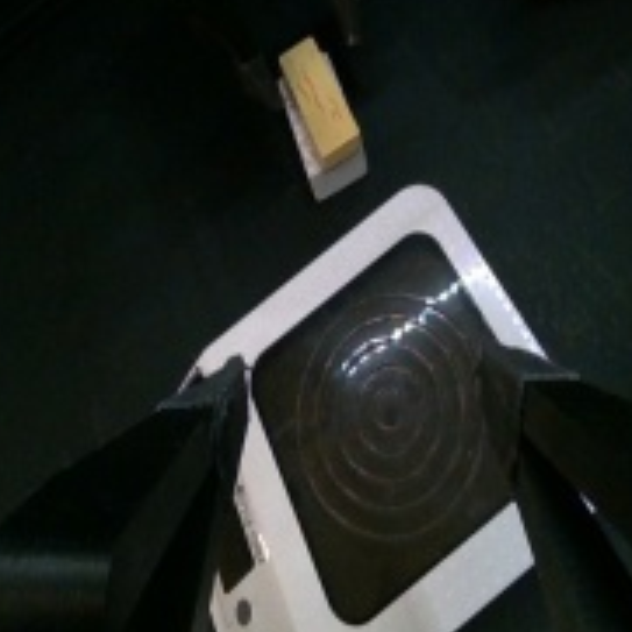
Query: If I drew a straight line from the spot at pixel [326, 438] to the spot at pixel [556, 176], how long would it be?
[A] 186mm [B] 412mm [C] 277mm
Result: A
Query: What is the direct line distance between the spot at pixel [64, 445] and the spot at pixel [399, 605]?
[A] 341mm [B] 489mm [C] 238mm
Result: C
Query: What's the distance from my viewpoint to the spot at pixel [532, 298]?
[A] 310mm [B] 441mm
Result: A
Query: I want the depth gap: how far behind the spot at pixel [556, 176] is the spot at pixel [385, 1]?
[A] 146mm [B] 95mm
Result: B
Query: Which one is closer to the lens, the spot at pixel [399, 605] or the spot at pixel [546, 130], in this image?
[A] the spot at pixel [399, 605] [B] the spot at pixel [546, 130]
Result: A
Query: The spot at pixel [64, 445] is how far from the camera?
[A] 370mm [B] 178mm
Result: A
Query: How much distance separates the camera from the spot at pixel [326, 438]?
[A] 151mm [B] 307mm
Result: B
